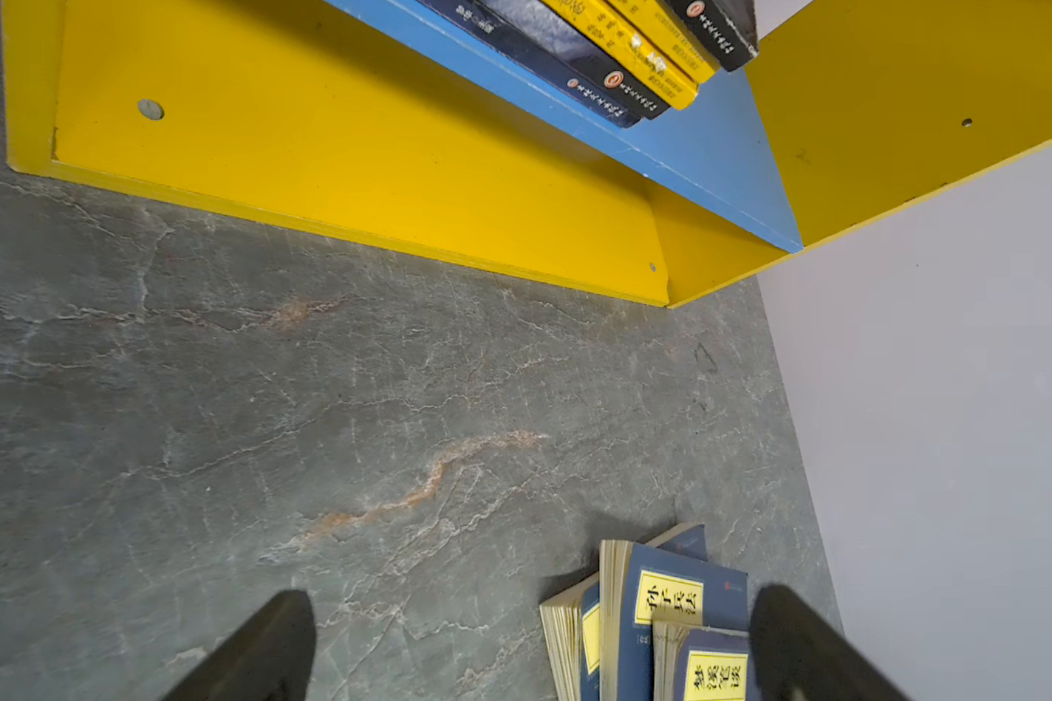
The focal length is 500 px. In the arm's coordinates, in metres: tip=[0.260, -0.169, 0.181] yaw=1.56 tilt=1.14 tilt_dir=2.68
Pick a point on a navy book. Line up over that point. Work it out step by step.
Navy book: pixel (669, 587)
Where the gripper would land: (232, 624)
Error right in the picture ≈ 0.271 m
Error up in the picture ≈ 0.019 m
Picture right, in the arm's axes = (cos(yaw), sin(yaw)) = (cos(1.56), sin(1.56)) = (0.011, 1.000)
Picture up, in the arm's axes = (-sin(yaw), cos(yaw)) = (-1.000, 0.011)
Move = error right × picture right + error up × picture up = 0.271 × (0.011, 1.000) + 0.019 × (-1.000, 0.011) = (-0.016, 0.271) m
New position = tip + move = (0.260, -0.169) + (-0.016, 0.271) = (0.244, 0.102) m
Distance to move = √((-0.016)² + 0.271²) = 0.271 m
Lined up before the move (within 0.02 m)? 0.271 ≥ 0.02, so no
